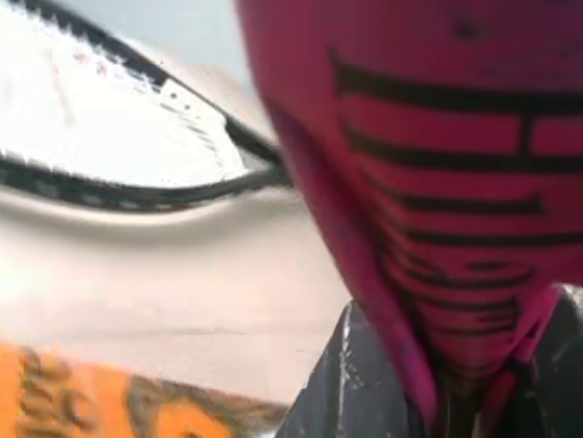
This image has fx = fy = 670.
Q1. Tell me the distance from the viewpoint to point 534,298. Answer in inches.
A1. 2.3 inches

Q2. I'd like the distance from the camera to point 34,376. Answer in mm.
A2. 242 millimetres

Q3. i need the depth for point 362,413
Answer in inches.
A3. 2.4 inches

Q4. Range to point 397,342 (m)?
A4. 0.063 metres

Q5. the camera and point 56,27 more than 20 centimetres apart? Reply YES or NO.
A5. YES

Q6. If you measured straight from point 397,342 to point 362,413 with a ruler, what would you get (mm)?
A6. 8 millimetres

